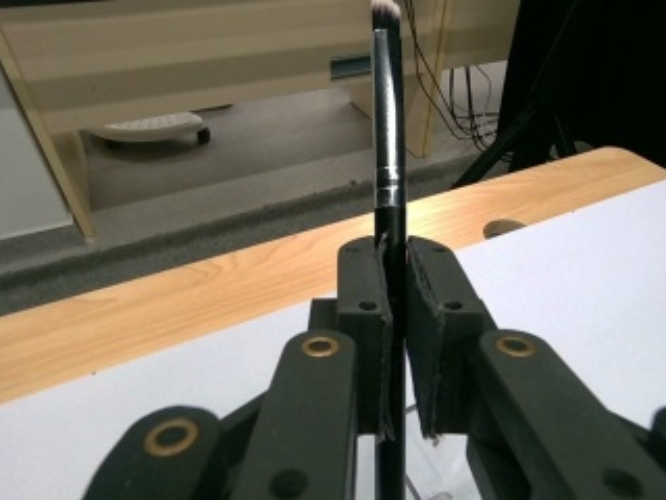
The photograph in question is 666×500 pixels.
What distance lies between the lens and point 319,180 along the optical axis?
158.4 cm

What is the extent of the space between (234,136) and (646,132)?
4.619ft

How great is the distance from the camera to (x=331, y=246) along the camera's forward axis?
398 mm

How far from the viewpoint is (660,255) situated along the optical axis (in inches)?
14.12

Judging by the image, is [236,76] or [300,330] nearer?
[300,330]

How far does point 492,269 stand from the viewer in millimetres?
347

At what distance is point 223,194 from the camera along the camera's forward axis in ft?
4.952

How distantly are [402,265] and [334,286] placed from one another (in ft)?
0.885

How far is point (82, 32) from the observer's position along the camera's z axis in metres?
1.047

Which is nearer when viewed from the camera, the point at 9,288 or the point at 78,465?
the point at 78,465

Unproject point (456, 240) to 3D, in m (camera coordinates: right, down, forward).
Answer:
(0.111, -0.008, 0.402)

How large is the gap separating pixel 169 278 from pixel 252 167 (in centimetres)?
131.8

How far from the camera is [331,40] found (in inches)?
50.99

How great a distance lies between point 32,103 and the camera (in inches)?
42.66

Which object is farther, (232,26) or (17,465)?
(232,26)

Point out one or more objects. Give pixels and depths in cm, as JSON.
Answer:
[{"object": "makeup brush", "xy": [388, 157], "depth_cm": 8.6}]

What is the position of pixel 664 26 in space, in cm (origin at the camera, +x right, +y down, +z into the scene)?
(84.8, -57.2, 111.9)

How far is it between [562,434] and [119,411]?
265 millimetres
